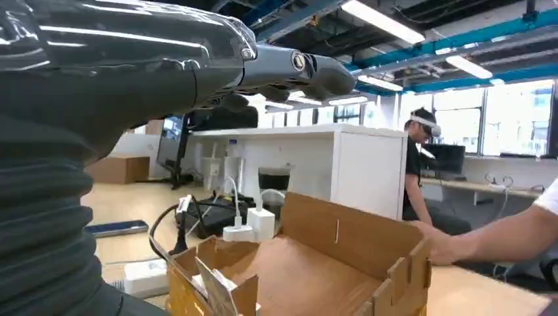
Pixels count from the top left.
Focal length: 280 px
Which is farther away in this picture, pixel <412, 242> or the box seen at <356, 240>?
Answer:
The box seen at <356, 240>
